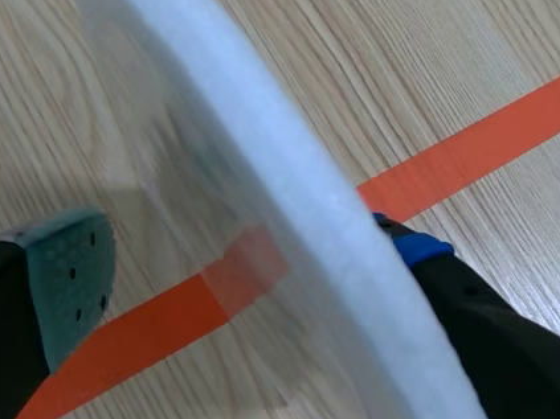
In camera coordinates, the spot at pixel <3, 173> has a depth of 0.190 m.
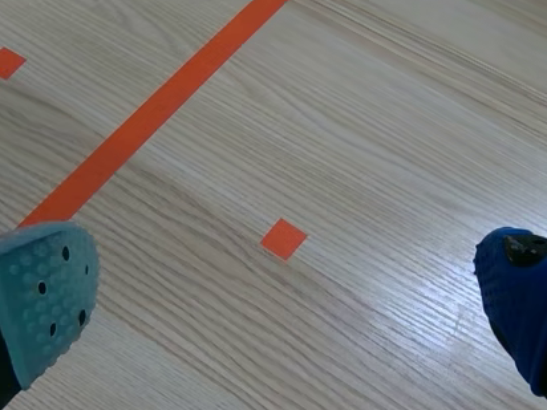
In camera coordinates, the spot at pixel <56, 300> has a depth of 0.107 m.
